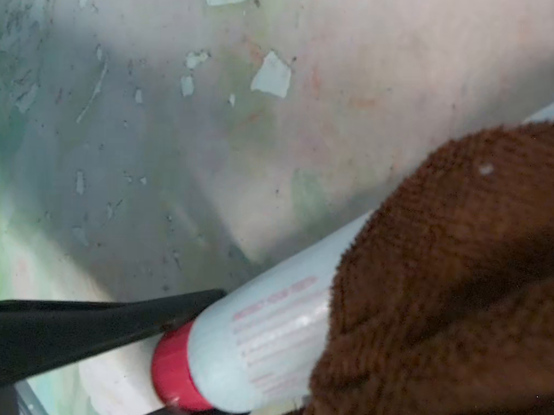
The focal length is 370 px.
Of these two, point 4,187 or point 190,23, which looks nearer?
point 190,23

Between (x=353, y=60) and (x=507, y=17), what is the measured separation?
0.04 metres

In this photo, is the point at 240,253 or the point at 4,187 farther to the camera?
the point at 4,187

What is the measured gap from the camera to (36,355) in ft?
0.34

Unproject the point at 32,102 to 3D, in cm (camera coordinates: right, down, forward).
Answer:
(-12.6, -5.4, 23.7)

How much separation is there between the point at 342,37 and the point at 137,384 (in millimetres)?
169

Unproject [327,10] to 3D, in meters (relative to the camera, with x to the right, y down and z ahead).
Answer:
(0.015, -0.053, 0.103)

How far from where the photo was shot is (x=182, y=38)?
0.15 m

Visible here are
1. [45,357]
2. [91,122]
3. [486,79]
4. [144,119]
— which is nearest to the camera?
[486,79]

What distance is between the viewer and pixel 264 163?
0.12 metres

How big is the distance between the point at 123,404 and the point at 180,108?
137 mm

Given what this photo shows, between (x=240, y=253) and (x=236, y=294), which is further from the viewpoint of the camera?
(x=240, y=253)

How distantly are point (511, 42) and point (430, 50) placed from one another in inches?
0.76

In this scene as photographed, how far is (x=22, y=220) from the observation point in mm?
263

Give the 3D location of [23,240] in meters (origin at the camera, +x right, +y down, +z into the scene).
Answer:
(-0.143, 0.017, 0.265)

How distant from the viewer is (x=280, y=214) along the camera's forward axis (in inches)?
4.78

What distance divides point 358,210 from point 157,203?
3.74 inches

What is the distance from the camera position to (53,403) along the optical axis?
0.26 m

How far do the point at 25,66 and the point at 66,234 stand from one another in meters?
0.09

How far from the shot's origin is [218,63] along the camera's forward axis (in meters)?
0.14

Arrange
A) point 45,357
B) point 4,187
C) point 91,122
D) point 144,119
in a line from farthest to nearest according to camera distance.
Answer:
point 4,187
point 91,122
point 144,119
point 45,357

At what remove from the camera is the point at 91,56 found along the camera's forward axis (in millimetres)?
191

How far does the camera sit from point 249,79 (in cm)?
12.5
